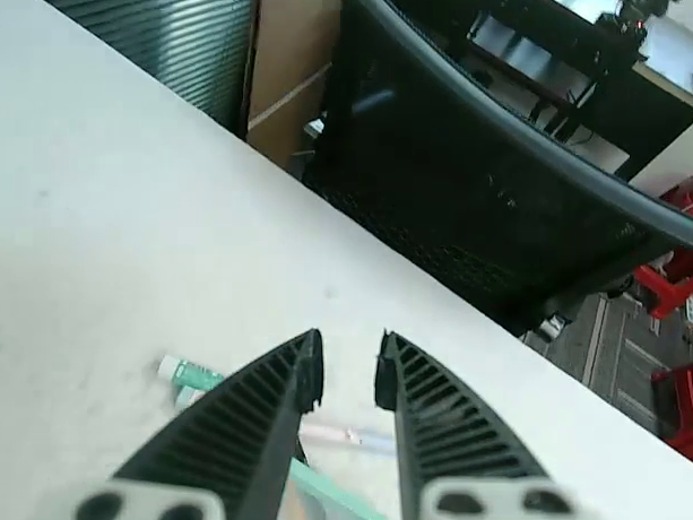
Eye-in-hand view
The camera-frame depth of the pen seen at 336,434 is forty-two centimetres.
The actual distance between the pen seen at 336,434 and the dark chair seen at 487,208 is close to thirty-three centimetres.
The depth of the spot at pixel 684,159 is one hundred seventy-four centimetres.
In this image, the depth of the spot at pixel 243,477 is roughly nine centimetres.
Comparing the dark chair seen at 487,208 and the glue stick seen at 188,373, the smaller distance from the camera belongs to the glue stick.
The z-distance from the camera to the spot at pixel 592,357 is one hundred seventy-four centimetres.
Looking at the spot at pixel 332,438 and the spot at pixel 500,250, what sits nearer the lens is the spot at pixel 332,438.
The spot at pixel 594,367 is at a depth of one hundred seventy-one centimetres.
